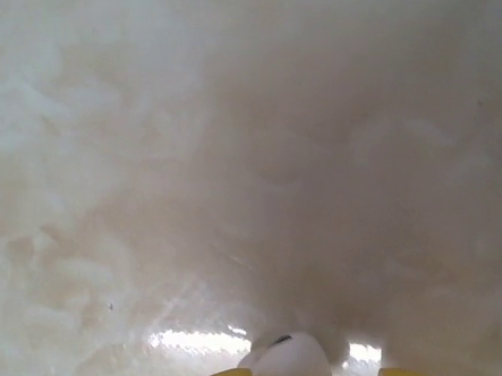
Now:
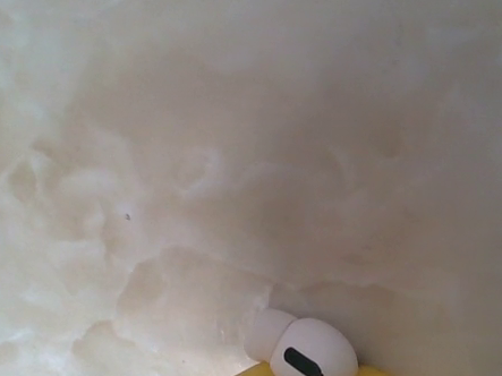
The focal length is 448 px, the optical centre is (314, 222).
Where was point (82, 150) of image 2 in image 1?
[87, 245]
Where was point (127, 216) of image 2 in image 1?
[110, 306]
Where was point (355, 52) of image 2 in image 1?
[332, 257]
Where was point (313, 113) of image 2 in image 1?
[289, 285]
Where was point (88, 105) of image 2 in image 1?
[106, 216]
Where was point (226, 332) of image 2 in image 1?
out of view
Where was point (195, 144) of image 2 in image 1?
[189, 274]
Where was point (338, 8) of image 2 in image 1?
[328, 225]
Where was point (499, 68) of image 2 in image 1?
[426, 300]
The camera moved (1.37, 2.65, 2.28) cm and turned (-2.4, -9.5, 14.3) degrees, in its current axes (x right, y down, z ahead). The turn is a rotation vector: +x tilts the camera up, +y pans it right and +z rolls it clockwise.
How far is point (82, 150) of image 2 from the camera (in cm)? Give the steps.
In image 1: (87, 245)
Lens distortion: small
Without the rotation = (87, 245) rotated by (2.4, 9.5, -14.3) degrees = (183, 268)
Parallax in y = 268 - 150 = 118 px
Pixels from centre = 268 - 222 = 46 px
Depth = (focal length × move down - pixels from centre × move ahead) / parallax = (448 × 2.65 - 46 × 2.28) / 118 = (1187.2 - 104.88) / 118 = 1082.32 / 118 = 9.2 cm
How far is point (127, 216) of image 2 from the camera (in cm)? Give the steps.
In image 1: (110, 306)
Lens distortion: small
Without the rotation = (110, 306) rotated by (2.4, 9.5, -14.3) degrees = (217, 319)
Parallax in y = 319 - 216 = 103 px
Pixels from centre = 319 - 222 = 97 px
Depth = (focal length × move down - pixels from centre × move ahead) / parallax = (448 × 2.65 - 97 × 2.28) / 103 = (1187.2 - 221.16) / 103 = 966.04 / 103 = 9.4 cm
